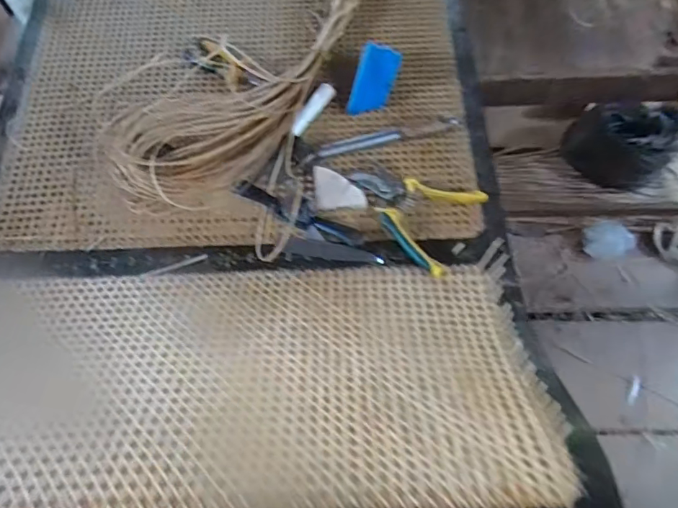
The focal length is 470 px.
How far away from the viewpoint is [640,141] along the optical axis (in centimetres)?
142.3

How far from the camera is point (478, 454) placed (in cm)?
42.1

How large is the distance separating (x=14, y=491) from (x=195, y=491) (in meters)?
0.157

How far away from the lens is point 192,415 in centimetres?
46.5

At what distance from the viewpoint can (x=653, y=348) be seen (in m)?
1.236

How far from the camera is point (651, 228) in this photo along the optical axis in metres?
1.378

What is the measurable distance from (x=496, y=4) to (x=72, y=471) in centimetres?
102.7

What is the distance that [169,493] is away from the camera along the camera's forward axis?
1.317 ft

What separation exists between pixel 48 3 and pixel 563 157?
4.675ft

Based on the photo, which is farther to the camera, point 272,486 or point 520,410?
point 520,410

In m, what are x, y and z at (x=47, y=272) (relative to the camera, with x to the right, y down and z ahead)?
(-0.388, 0.024, 0.629)

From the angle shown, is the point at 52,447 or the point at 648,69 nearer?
the point at 52,447

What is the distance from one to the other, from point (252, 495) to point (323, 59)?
0.604 m

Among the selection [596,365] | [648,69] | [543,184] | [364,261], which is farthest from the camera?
[543,184]

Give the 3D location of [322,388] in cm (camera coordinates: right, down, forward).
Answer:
(-1.7, 13.7, 48.1)

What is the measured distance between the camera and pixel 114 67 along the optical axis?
76.0cm

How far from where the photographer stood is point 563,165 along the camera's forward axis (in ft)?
4.963

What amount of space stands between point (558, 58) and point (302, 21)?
1.581 feet

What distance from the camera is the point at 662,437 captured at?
1177 mm

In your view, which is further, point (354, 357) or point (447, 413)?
point (354, 357)

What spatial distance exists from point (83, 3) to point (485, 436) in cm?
90.5

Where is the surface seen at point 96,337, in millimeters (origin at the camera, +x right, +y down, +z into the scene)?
(-282, 97, 550)

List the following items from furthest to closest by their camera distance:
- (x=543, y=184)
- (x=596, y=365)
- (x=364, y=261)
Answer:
(x=543, y=184) → (x=596, y=365) → (x=364, y=261)
